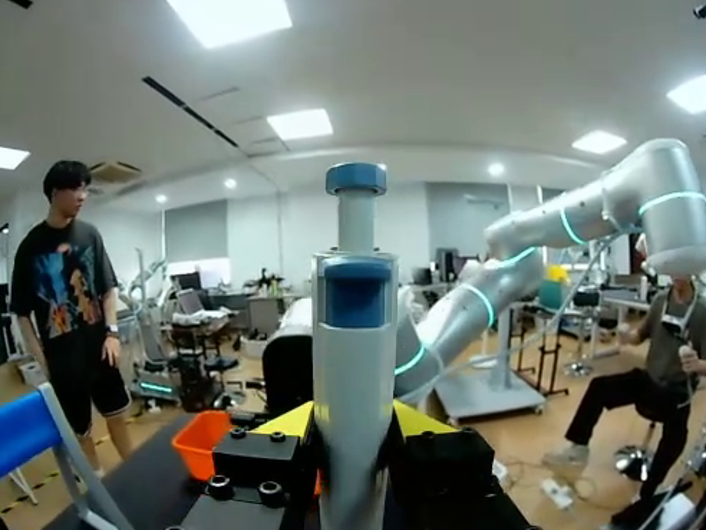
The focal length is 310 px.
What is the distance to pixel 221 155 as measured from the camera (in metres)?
3.546

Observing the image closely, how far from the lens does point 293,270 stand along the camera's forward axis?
534.7 cm

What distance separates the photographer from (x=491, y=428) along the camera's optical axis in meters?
1.708

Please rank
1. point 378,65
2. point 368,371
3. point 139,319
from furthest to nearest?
point 139,319 > point 378,65 > point 368,371

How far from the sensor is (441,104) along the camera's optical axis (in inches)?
102.55

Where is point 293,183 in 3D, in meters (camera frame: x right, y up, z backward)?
(-1.001, 1.400, -4.992)

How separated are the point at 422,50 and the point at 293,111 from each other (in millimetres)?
1407

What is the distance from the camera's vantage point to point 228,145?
325.3 centimetres

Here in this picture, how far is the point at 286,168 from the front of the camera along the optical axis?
4.145 meters

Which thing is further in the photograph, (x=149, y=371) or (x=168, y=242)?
(x=168, y=242)

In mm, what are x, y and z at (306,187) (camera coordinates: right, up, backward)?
(-834, 1407, -5352)

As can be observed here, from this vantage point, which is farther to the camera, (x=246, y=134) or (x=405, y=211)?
(x=405, y=211)

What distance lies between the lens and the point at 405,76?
84.51 inches

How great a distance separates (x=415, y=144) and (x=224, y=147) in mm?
2371

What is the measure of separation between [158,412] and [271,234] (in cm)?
386.5

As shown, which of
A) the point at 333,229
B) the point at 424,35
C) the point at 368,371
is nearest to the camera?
the point at 368,371

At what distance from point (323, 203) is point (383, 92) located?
3.041 metres

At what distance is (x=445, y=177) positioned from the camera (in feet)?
16.206

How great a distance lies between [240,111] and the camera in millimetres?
2494

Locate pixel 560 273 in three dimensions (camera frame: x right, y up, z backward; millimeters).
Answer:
(3212, -66, -3945)

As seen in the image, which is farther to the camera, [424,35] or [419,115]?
[419,115]

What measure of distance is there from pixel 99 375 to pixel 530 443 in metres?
2.379

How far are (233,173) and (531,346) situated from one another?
4691mm
